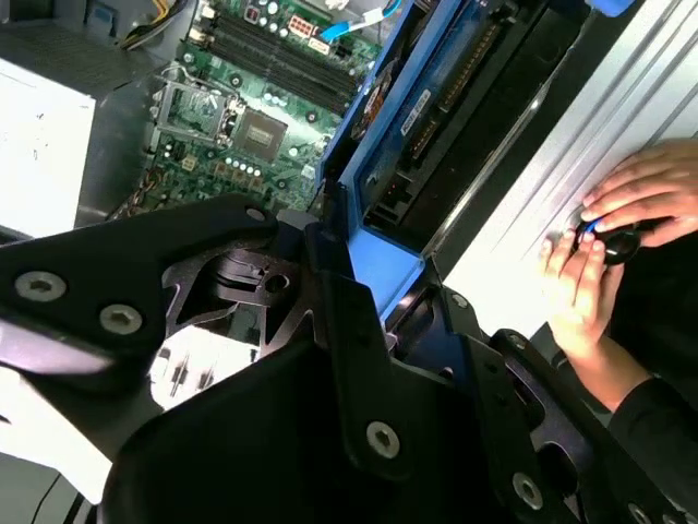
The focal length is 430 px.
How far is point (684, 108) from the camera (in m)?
0.431
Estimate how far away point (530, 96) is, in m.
0.113
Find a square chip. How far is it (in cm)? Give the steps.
Position in the image: (260, 135)
Edges: (239, 126), (280, 144)
Span in the image = √((280 − 239)² + (144 − 126)²) = 45 px
Physical span ≈ 4.1 cm
Distance = focal length × physical span ÷ span in the image = 430 × 4.1 ÷ 45 = 39.2 cm
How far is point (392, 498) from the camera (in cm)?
6.2
